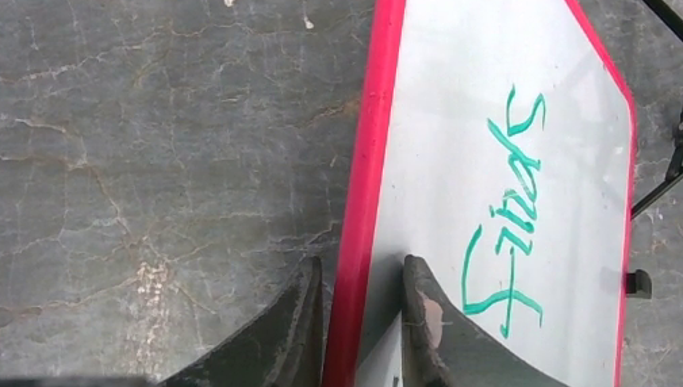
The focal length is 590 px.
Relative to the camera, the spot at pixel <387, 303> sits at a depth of 10.8 cm.
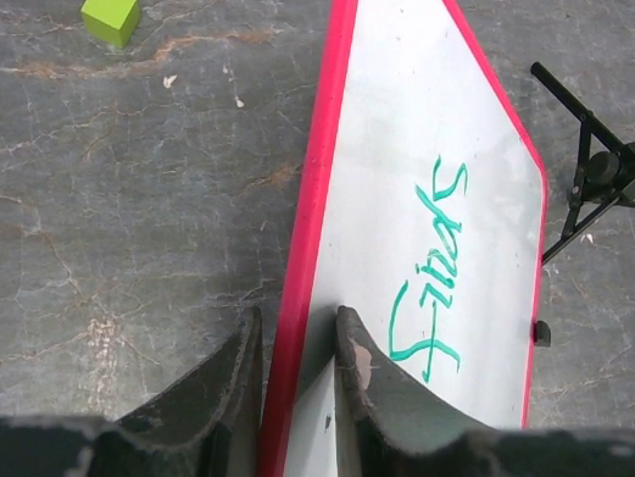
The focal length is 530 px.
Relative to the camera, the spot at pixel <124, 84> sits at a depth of 33.7 cm.
